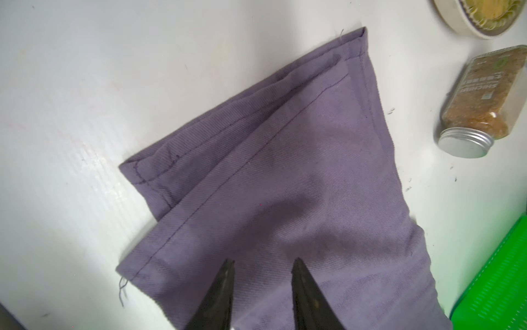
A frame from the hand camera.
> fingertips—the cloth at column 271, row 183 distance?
0.065 metres away.
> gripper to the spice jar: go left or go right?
Right, no doubt.
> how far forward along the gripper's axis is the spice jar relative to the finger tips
The spice jar: 0.135 metres.
